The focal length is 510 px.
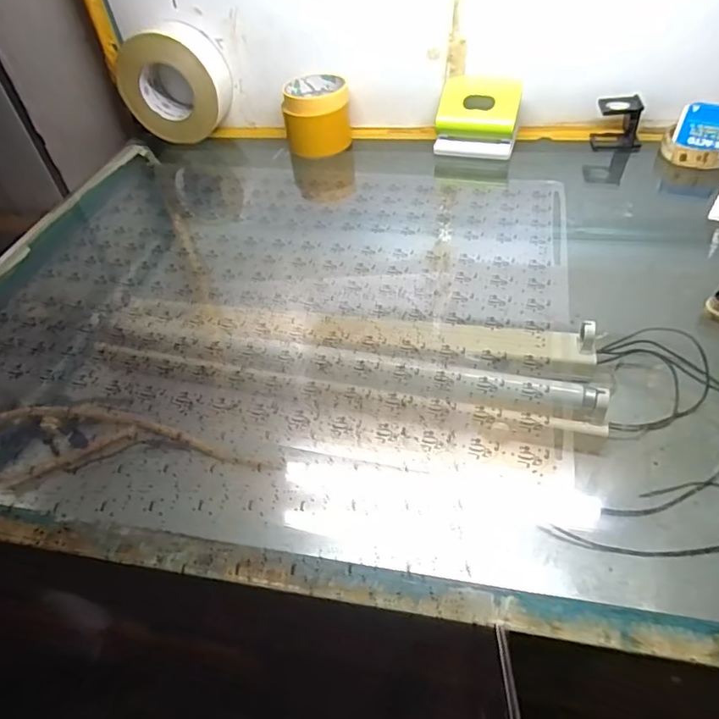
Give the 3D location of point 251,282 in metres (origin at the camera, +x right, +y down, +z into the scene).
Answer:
(-0.109, -0.078, 0.514)

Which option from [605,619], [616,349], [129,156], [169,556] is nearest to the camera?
[605,619]

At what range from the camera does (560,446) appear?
35.5cm

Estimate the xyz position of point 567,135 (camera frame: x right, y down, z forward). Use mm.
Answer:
(281, -301, 691)

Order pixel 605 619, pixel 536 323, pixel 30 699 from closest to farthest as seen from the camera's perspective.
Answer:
pixel 605 619 → pixel 536 323 → pixel 30 699

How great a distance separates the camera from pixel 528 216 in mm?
559

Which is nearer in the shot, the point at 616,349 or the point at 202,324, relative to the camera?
the point at 202,324

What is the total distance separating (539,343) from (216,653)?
0.45 meters

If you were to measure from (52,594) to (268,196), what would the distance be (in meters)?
0.84

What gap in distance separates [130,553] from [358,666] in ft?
1.15

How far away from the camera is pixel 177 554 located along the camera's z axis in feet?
1.07

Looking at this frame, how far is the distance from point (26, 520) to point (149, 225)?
14.97 inches

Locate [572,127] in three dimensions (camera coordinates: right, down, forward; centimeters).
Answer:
(28.6, -31.1, 68.8)

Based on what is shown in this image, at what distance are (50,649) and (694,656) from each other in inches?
45.79

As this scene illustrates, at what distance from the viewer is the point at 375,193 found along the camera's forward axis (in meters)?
0.62

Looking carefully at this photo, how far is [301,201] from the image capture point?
62.2 cm

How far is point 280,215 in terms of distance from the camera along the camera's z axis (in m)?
0.60

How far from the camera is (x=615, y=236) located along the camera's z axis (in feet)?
2.55

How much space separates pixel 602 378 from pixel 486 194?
26.4 centimetres

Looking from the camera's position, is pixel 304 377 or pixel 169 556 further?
pixel 304 377

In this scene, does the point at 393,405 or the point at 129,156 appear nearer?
the point at 393,405

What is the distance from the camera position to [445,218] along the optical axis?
56.9 cm

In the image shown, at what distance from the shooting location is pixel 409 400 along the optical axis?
0.39m
